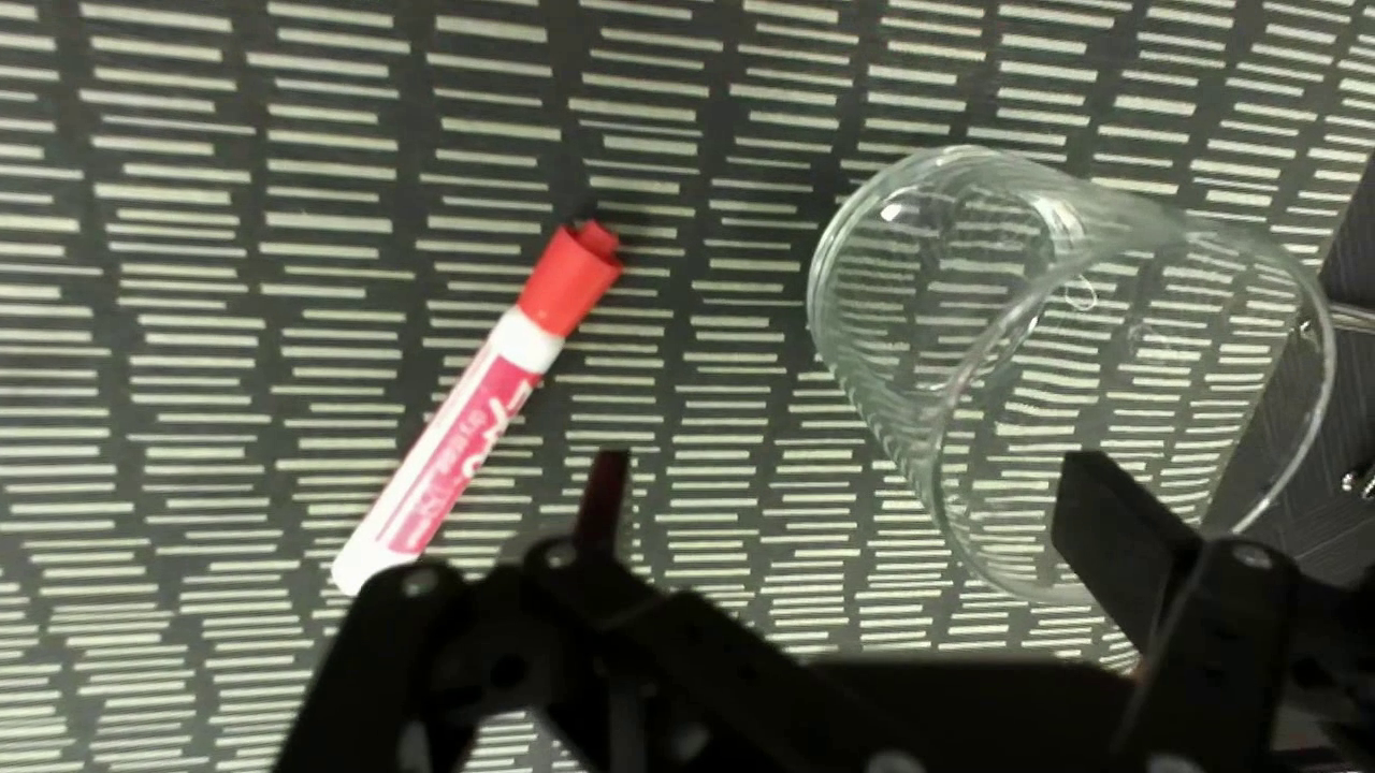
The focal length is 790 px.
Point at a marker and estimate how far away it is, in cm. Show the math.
Location: (473, 412)
Endpoints: (450, 392), (505, 430)
Size in the image = sqrt((505 - 450)**2 + (430 - 392)**2) = 67 px
Real size ~ 1.7 cm
Depth = focal length * real size / size in the image = 790 * 1.7 / 67 = 20.0 cm
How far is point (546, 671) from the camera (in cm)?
11.6
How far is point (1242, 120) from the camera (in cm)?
21.9
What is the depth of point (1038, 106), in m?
0.21
